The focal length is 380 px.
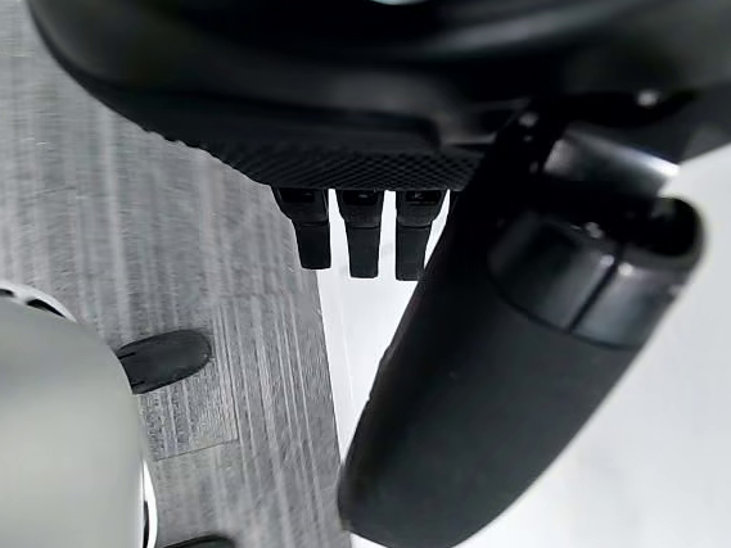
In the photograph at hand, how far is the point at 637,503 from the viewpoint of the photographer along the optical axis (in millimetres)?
186

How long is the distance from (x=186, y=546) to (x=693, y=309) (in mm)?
637

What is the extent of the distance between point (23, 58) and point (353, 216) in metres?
0.663

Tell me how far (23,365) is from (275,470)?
498 millimetres

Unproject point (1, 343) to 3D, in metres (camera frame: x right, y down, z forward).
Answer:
(-0.141, 0.027, 0.152)

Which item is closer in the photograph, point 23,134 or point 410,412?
point 410,412

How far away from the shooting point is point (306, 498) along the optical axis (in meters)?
0.583

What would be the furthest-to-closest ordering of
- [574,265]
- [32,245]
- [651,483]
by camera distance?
[32,245], [651,483], [574,265]

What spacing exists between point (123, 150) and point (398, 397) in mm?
647

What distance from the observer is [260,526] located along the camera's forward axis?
550 mm

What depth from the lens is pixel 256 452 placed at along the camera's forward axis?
568mm

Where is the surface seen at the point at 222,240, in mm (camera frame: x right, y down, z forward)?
(-217, -51, 603)

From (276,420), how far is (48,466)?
18.60 inches

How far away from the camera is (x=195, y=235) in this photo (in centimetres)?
58.8

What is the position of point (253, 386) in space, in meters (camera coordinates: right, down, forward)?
(-0.170, 0.173, 0.583)

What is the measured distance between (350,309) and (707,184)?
416 mm

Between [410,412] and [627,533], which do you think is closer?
[410,412]

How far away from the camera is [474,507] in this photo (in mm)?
59

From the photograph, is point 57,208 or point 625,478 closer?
point 625,478

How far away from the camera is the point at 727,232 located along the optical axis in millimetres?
151

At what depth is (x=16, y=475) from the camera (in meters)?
0.133

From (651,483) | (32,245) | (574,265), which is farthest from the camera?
(32,245)

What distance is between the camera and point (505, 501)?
58 millimetres
